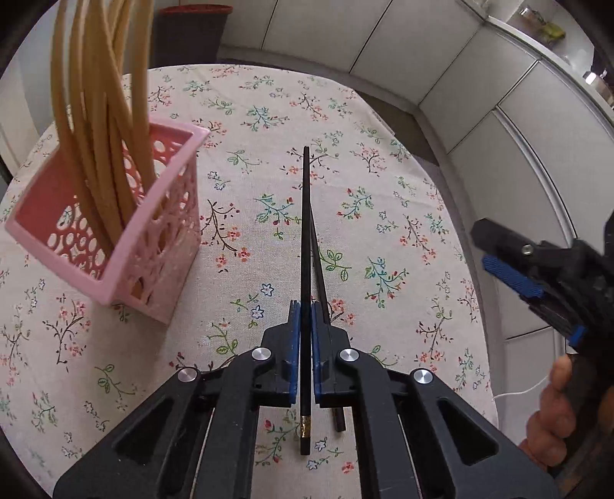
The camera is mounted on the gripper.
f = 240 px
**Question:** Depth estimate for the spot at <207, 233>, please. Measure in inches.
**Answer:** approx. 6.7 in

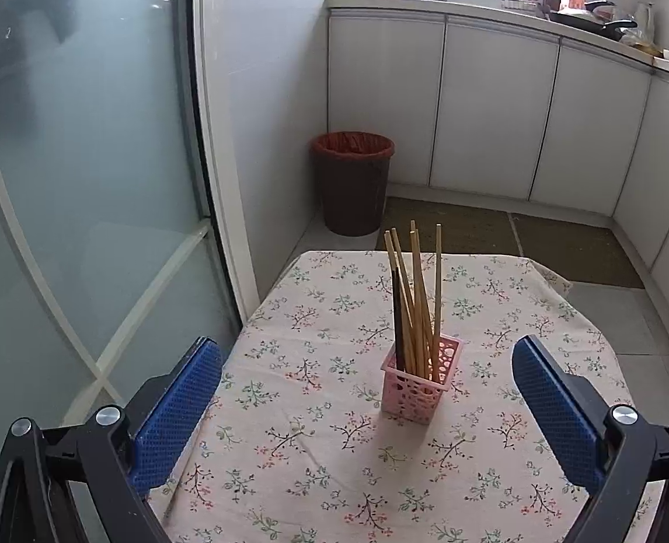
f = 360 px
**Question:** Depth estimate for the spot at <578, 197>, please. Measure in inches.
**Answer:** approx. 45.7 in

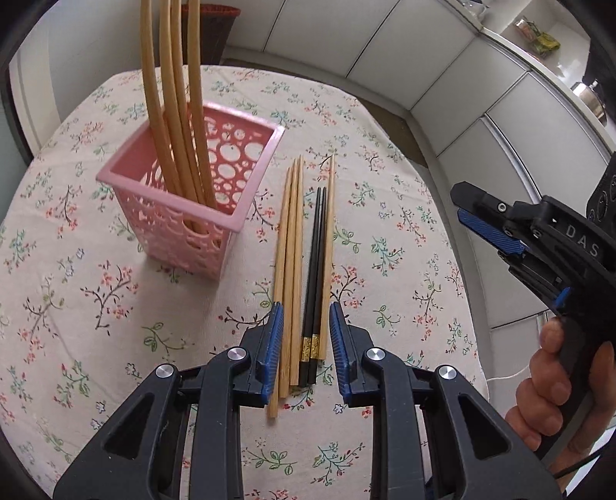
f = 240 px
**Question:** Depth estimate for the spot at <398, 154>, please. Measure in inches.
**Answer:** approx. 14.2 in

